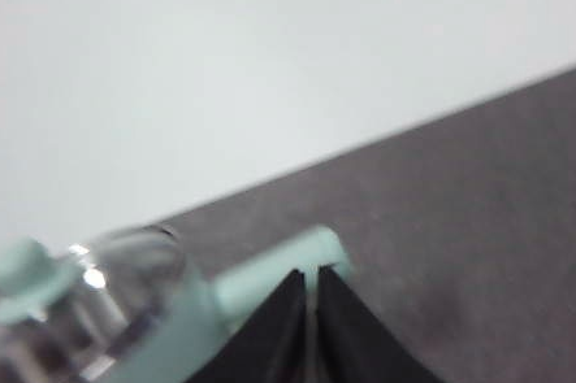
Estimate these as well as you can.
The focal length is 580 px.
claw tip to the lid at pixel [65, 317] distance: 24cm
